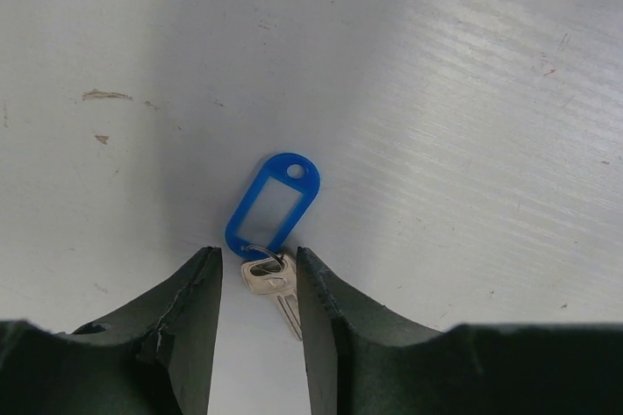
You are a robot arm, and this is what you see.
hand lined up w/ the blue tag to within 1 cm? (Y/N)
N
By how much should the gripper move forward to bring its tips level with the blue tag, in cm? Number only.
1.3
